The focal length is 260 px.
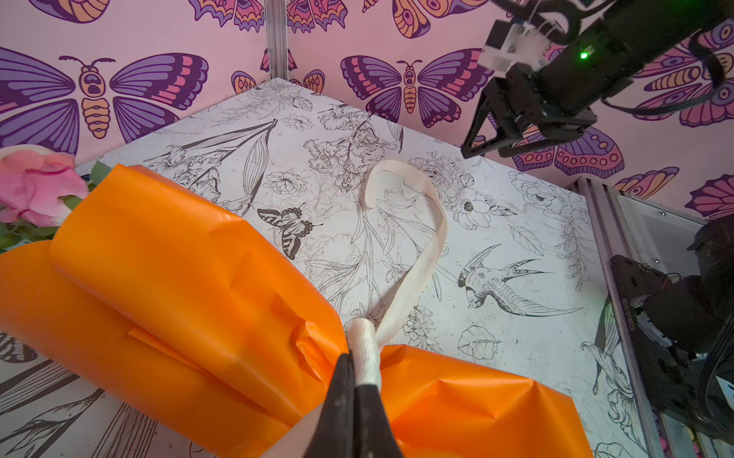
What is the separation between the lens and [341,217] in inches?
14.29

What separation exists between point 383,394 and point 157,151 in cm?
44.6

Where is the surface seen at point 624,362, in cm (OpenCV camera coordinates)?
(29.8, 14.2, 28.1)

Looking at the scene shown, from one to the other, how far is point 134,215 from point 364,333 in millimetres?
169

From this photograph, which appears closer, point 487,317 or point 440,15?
point 487,317

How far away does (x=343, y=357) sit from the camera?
8.9 centimetres

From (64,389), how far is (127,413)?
0.06 m

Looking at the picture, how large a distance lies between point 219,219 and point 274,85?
1.675ft

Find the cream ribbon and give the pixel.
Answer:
(413, 270)

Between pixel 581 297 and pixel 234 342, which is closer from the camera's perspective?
pixel 234 342

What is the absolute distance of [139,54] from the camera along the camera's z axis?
0.40 m

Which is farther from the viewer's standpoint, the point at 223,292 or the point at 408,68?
the point at 408,68

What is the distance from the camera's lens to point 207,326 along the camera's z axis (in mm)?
157

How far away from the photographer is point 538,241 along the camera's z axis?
0.39 m

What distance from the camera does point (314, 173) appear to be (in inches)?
16.38

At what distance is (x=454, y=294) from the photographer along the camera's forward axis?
1.007 feet

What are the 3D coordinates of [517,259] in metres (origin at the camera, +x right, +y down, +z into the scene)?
(0.230, 0.047, 0.357)

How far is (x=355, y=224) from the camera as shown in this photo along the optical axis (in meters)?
0.36
